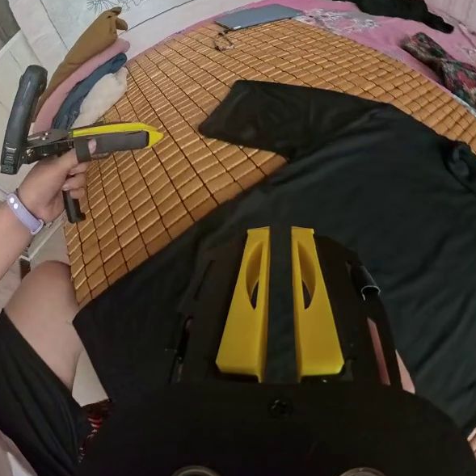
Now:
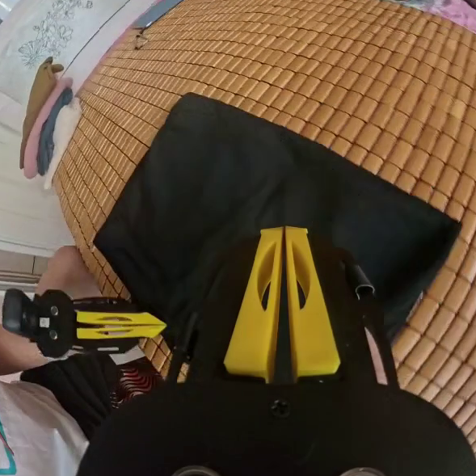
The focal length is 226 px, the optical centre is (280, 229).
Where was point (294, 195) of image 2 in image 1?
[409, 359]
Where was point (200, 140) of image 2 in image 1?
hidden
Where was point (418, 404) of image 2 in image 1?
on the gripper
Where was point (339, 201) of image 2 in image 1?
[443, 372]
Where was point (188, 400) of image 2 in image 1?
on the gripper
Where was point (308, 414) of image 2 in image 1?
on the gripper
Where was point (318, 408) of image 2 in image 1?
on the gripper
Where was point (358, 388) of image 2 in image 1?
on the gripper
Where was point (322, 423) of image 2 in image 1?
on the gripper
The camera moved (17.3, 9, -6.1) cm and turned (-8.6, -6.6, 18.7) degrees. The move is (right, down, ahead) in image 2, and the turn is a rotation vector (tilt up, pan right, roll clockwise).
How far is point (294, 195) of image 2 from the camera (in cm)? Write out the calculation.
Match in image 1: (409, 359)
Lens distortion: too large to triangulate
Estimated depth ≈ 24.8 cm
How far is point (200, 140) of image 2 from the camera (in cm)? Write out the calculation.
Match in image 1: hidden, so can't triangulate
Estimated depth ≈ 29.5 cm
